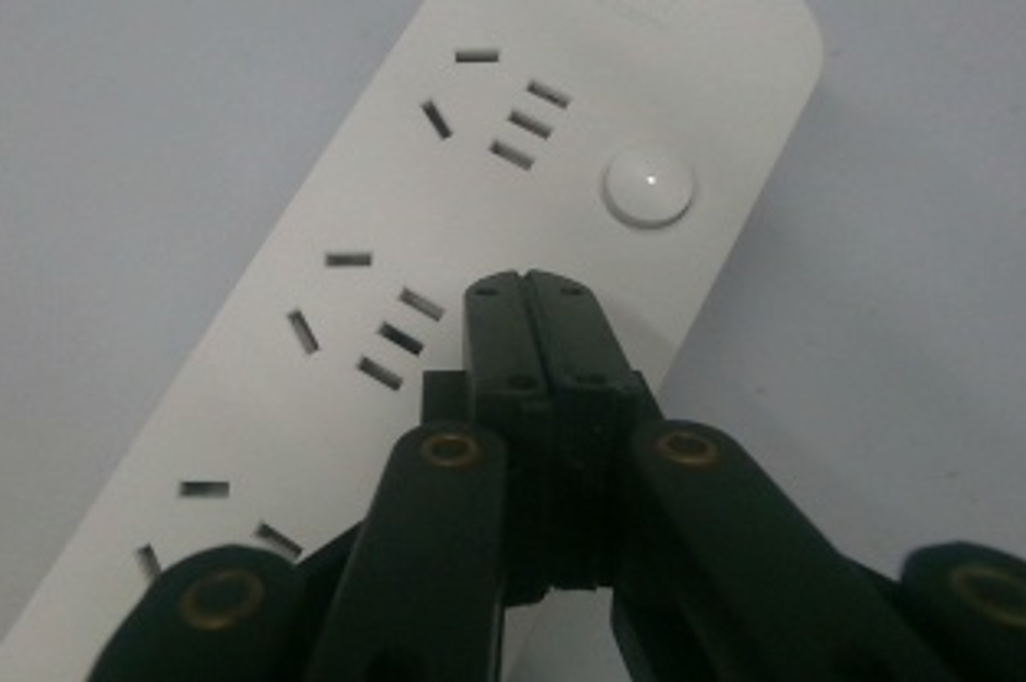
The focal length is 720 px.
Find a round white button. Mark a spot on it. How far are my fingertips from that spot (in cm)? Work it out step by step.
Where the fingertips would meet: pixel (501, 329), depth ≈ 11.2 cm
Round white button: pixel (647, 188), depth ≈ 11.4 cm
Ahead = object depth − fingertip depth = 11.4 − 11.2 = 0.2 cm
Right of the fingertips ≈ 2.4 cm
Down from the fingertips ≈ -2.3 cm
Straight-line distance = √(ahead² + right² + down²) = √(0.2² + 2.4² + (-2.3)²) = 3.3 cm
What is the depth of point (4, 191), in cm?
15.6
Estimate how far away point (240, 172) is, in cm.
15.4
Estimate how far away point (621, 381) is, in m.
0.072
